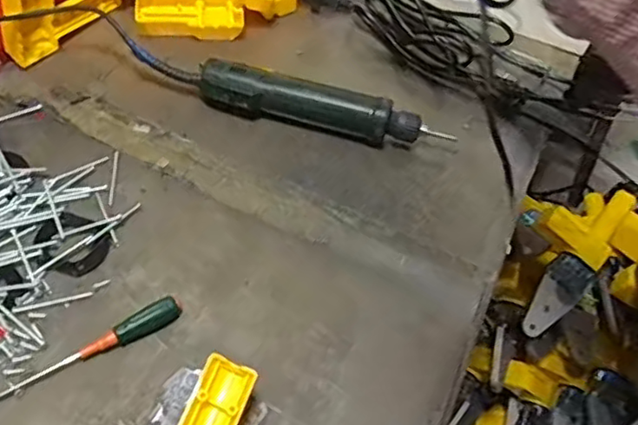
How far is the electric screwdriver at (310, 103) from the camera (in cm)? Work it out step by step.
Opposite edges: (198, 78), (455, 140)
Real size across the line of sight ≈ 25.6 cm
Apparent size = √((455 - 198)² + (140 - 78)²) = 264 px
Focal length ≈ 610 px
Depth = focal length × real size / apparent size = 610 × 25.6 / 264 = 59.2 cm
